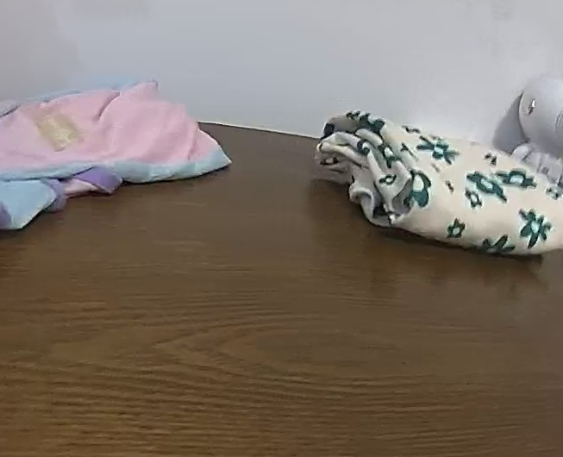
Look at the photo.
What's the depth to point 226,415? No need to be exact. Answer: Approx. 220 millimeters
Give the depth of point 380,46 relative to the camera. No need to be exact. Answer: Approx. 622 millimeters
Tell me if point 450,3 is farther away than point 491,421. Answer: Yep
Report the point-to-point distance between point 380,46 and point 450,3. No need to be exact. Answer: Approx. 94 millimeters
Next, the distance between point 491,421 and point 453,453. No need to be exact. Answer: Approx. 38 millimeters
